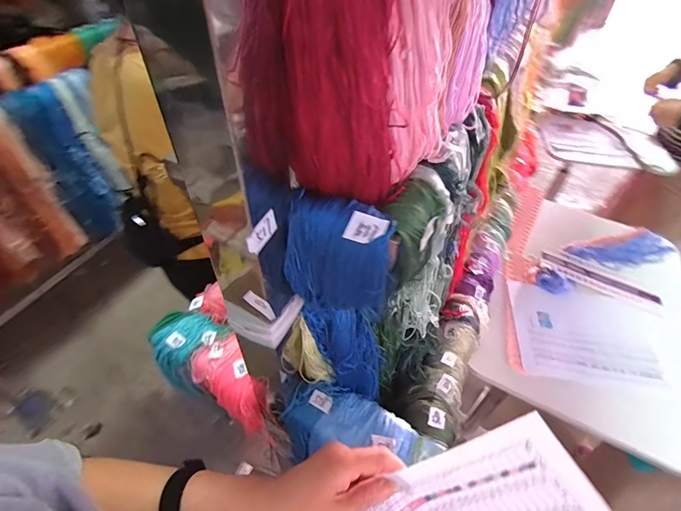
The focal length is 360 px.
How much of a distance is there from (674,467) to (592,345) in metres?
0.201

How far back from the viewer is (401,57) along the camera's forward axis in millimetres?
229

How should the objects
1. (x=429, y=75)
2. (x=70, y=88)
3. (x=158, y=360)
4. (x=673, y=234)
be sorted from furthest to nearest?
(x=673, y=234) > (x=70, y=88) > (x=158, y=360) > (x=429, y=75)

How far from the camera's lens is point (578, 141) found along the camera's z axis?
1.229m

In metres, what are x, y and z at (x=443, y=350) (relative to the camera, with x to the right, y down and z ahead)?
(0.158, 0.146, 0.546)

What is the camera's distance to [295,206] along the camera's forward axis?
0.268 meters

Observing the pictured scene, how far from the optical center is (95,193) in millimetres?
1277

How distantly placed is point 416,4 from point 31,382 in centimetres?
186.6

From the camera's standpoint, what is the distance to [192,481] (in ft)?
1.085

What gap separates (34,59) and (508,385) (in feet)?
5.236

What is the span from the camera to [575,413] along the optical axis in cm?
57.9

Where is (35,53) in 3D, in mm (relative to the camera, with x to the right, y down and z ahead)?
(-944, -625, 1103)

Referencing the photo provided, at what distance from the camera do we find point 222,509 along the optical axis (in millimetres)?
313

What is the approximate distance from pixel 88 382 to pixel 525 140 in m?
1.854

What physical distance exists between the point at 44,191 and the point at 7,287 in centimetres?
39.6

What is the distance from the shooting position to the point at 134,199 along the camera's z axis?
0.819 m

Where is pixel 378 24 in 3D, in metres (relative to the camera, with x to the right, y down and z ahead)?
(0.021, -0.128, 0.197)

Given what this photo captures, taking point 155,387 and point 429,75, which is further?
point 155,387

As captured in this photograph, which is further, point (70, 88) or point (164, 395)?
point (164, 395)

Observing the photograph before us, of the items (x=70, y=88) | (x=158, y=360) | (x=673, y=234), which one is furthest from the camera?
(x=673, y=234)

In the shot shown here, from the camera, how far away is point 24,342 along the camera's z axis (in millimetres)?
1426

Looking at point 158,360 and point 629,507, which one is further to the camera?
point 629,507

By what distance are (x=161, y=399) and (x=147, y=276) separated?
57.3 cm
